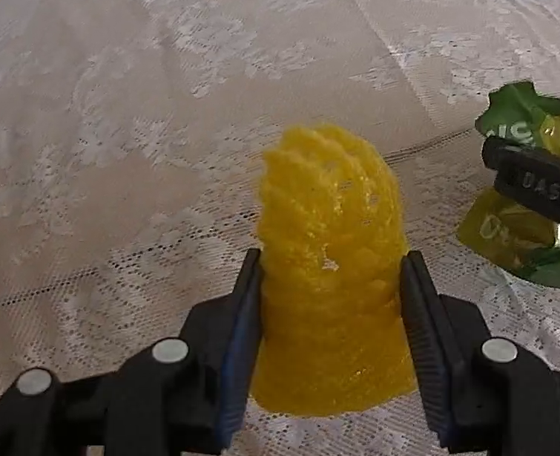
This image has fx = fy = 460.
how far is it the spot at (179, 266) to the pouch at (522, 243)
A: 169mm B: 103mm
A

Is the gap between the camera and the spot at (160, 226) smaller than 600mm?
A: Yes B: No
A

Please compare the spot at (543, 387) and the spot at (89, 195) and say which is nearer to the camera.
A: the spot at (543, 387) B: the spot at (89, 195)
A

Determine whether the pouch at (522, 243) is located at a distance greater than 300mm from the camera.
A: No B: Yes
A

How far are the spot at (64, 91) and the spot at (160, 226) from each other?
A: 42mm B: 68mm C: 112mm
C

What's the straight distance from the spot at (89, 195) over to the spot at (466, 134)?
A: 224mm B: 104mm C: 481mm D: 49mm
A

